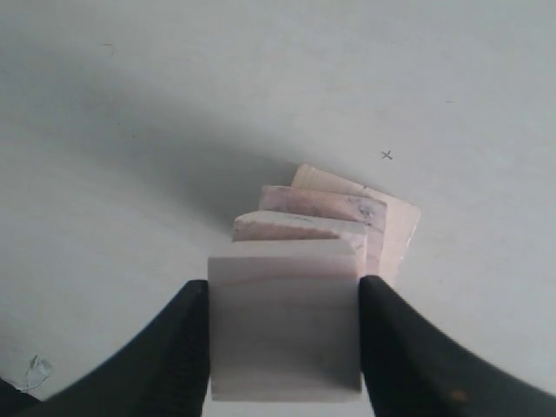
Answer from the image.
Prompt: distance the point at 91,344 and the point at 49,202
(Unit: cm)
Response: 13.0 cm

Prompt: Find the depth of the point at 486,168. (Unit: cm)
Response: 32.4 cm

Prompt: How far away from the viewer does the point at 49,202 sit? (Unit: cm)
Response: 38.3 cm

Prompt: Depth estimate for the point at 145,92, please. (Unit: cm)
Response: 36.7 cm

Prompt: I need to know: is the point at 511,281 nearer the camera than the point at 91,344 is?
Response: yes

Prompt: Compute the depth of the point at 134,280 in camera coordinates. (Unit: cm)
Response: 37.1 cm

Prompt: Depth to the point at 122,182, please. (Unit: cm)
Response: 37.1 cm

